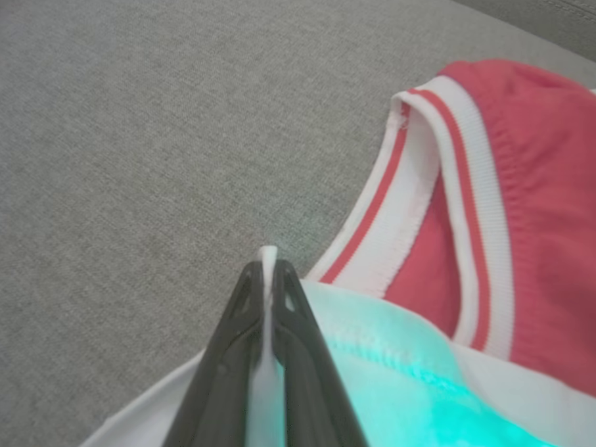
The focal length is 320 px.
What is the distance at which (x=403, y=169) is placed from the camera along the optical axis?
123mm

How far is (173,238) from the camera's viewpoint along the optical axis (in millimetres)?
105

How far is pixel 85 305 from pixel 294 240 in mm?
69

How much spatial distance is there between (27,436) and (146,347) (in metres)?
0.040

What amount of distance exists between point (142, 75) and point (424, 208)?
0.130m

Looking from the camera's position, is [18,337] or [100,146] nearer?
[18,337]

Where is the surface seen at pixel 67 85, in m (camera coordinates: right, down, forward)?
(-0.102, -0.062, 0.136)

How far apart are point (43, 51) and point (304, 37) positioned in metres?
0.127

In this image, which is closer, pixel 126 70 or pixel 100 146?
pixel 100 146

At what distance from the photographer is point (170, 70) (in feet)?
0.473

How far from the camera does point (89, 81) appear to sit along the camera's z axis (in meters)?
0.138

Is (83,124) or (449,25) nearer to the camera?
(83,124)

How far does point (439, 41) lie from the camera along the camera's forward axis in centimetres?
17.3

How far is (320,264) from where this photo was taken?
0.336ft

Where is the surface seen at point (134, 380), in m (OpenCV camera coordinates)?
(-0.046, 0.044, 0.084)

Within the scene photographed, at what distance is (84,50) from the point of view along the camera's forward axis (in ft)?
0.485

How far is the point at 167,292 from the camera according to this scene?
0.096 metres

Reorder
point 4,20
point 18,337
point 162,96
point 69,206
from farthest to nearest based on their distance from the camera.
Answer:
point 4,20 > point 162,96 > point 69,206 > point 18,337

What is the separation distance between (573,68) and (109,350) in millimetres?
234

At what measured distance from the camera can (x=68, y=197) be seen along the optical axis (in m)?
0.109

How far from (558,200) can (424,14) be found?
129mm

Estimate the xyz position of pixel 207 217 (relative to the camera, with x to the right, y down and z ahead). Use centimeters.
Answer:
(-3.1, -0.2, 10.9)

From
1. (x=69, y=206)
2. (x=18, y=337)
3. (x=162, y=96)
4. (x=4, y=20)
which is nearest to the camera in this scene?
(x=18, y=337)
